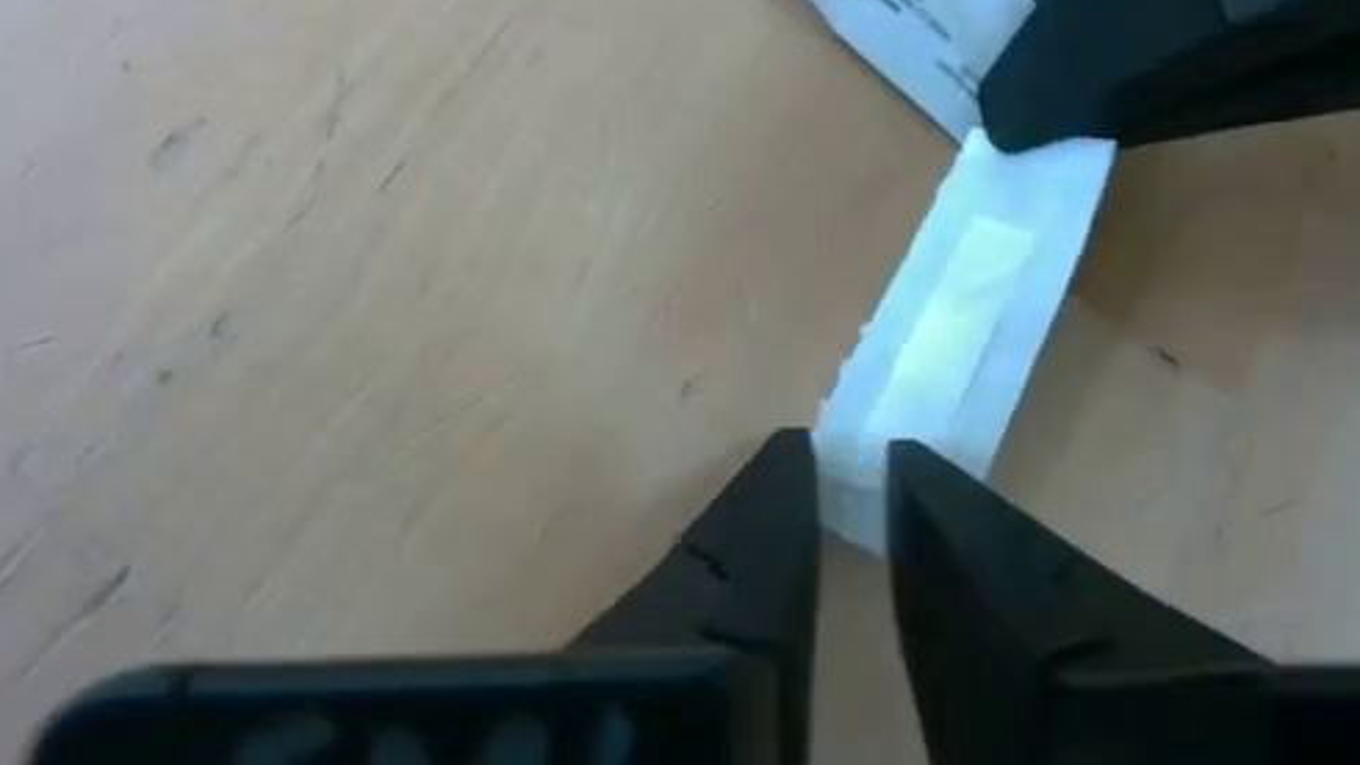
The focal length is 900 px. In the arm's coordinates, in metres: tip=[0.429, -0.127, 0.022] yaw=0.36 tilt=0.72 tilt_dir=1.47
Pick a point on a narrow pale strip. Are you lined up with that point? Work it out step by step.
Narrow pale strip: pixel (962, 339)
Going straight down, the gripper lands at: (844, 478)
Error right in the image ≈ 0.014 m
Error up in the image ≈ 0.018 m
Image right, in the arm's axes = (cos(yaw), sin(yaw)) = (cos(0.36), sin(0.36)) = (0.936, 0.352)
Image up, in the arm's axes = (-sin(yaw), cos(yaw)) = (-0.352, 0.936)
Move = error right · image right + error up · image up = 0.014 · (0.936, 0.352) + 0.018 · (-0.352, 0.936) = (0.007, 0.022) m
Target = tip + move = (0.429, -0.127) + (0.007, 0.022) = (0.436, -0.105) m
Length of the move = √(0.007² + 0.022²) = 0.023 m
Lined up (within 0.02 m)? 0.023 ≥ 0.02, so no
